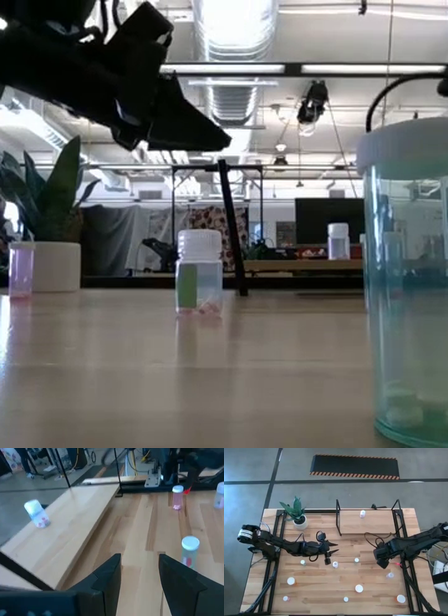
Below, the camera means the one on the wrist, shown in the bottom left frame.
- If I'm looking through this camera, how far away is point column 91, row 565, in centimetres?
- Approximately 31.7 cm.
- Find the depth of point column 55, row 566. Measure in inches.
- Approximately 10.9 in.
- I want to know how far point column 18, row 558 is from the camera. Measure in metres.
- Approximately 0.315 m.
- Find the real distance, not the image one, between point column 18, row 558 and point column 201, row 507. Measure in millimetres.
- Approximately 451 mm.
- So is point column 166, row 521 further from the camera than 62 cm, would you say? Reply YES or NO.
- NO.
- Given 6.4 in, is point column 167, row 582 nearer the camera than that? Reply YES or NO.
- YES.
